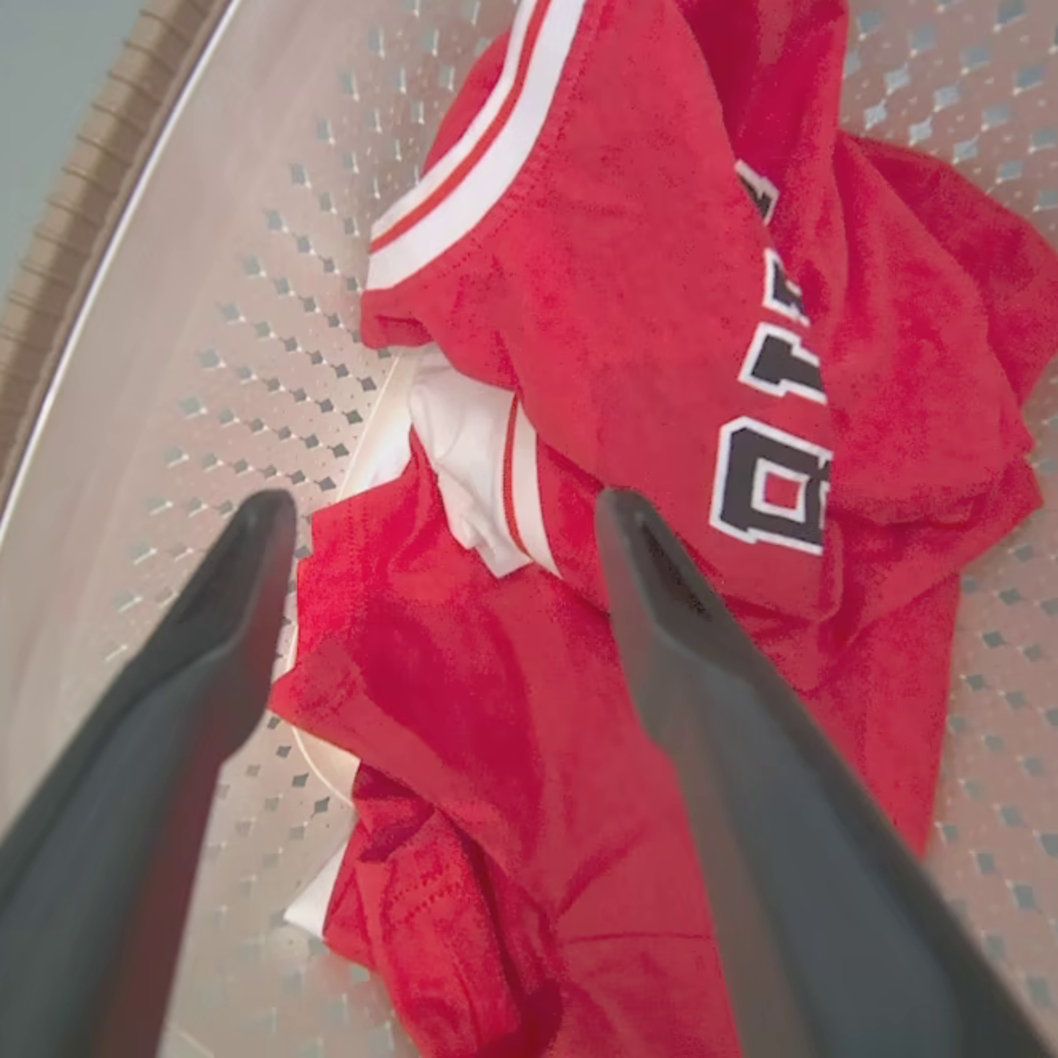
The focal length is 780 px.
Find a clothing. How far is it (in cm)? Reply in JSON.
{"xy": [632, 322], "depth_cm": 17.0}
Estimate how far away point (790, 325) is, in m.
0.163
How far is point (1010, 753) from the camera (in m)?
0.173
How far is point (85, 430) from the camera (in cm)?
17.3
